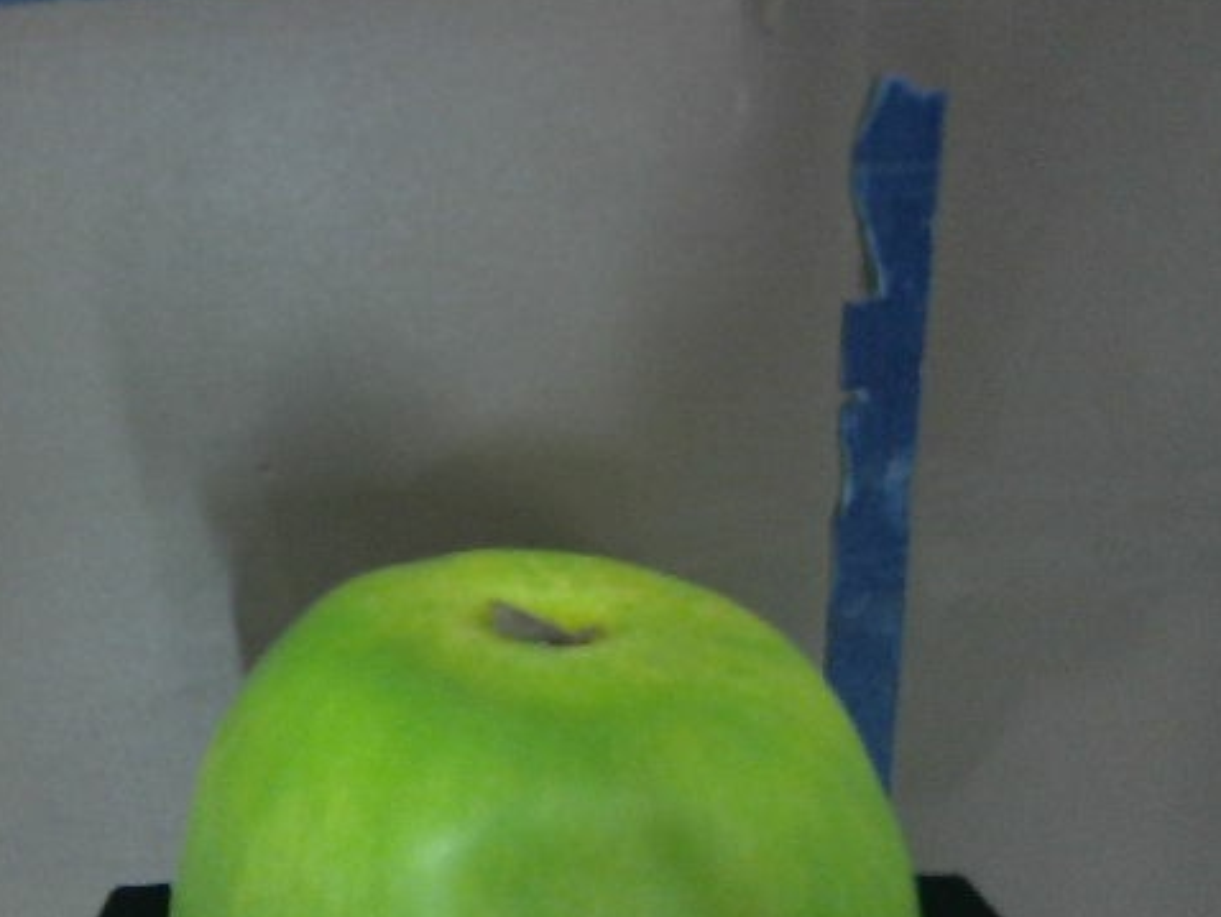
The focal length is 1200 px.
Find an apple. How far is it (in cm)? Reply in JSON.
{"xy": [542, 826], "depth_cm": 11.3}
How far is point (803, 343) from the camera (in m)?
0.15
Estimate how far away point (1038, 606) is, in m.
0.16
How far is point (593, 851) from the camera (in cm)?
11.3
